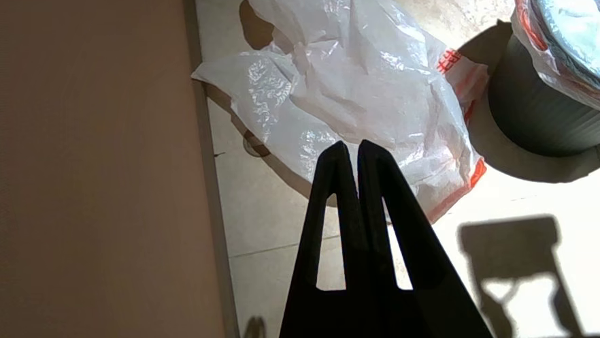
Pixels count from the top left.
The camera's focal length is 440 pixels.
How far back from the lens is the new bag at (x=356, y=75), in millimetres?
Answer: 586
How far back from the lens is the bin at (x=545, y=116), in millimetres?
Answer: 578
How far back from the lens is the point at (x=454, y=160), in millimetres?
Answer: 554
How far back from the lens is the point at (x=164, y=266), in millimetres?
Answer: 458
